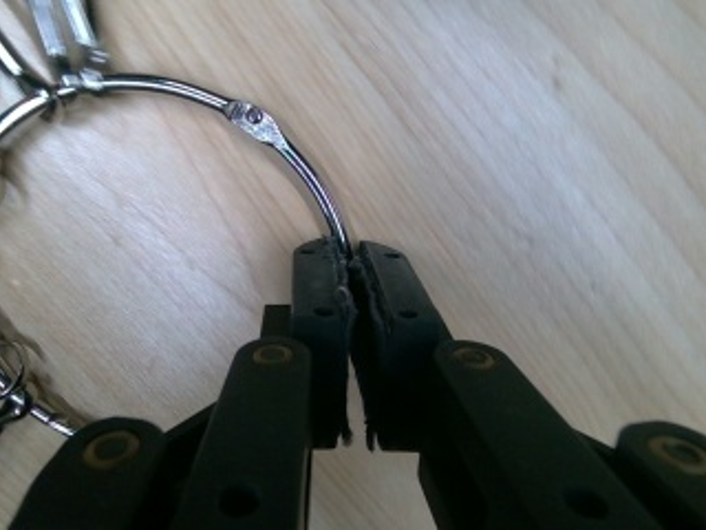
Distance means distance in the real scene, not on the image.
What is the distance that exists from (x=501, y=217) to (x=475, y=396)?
6.1cm

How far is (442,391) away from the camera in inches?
2.66

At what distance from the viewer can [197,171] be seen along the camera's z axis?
0.103 metres

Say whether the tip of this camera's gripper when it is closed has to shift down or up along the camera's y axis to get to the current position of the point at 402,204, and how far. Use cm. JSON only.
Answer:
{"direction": "up", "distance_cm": 2.0}

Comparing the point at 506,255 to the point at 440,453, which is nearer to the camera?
the point at 440,453

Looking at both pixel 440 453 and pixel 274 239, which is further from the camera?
pixel 274 239

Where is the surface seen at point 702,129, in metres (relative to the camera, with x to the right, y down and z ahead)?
(0.078, -0.030, 0.115)

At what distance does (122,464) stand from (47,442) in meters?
0.083

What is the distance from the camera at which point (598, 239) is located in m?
0.118

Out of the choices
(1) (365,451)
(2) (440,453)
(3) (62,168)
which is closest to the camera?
(2) (440,453)

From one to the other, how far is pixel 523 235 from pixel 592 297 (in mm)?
24

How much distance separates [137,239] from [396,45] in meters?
0.071

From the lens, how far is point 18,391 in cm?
10.6

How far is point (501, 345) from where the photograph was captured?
12.2cm

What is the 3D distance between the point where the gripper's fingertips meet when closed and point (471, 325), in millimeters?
32

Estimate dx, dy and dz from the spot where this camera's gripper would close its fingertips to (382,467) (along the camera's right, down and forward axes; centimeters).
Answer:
(1.0, 4.5, 1.1)

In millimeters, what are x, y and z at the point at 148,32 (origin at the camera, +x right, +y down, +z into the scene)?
(-43, -49, 96)

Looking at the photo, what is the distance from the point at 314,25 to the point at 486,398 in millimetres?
81

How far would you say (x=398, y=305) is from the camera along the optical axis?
3.05 inches

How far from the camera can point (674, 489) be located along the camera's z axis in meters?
0.052

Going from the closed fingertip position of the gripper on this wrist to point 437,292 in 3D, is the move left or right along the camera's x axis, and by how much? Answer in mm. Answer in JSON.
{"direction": "right", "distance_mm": 22}

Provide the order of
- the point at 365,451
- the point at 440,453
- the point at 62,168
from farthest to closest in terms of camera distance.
the point at 365,451
the point at 62,168
the point at 440,453

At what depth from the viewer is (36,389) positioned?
10.9 centimetres

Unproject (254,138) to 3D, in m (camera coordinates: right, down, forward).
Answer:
(-0.022, -0.028, 0.103)

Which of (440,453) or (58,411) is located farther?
(58,411)

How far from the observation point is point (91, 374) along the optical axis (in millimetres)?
111

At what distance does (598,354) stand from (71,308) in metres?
0.128
